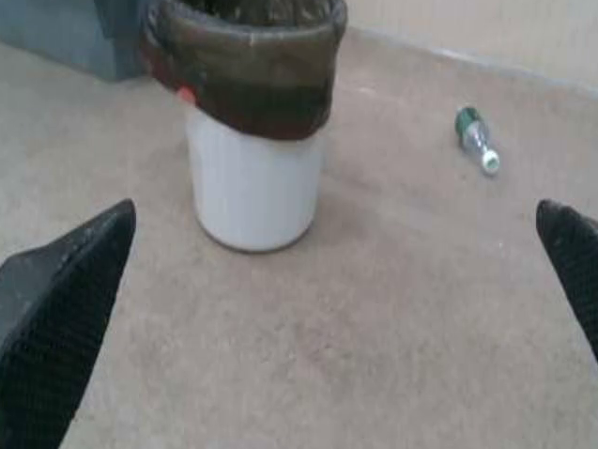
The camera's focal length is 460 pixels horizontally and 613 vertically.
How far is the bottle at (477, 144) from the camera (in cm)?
92.0
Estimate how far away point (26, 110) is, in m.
1.00
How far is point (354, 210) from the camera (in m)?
0.80
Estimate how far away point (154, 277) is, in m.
0.65
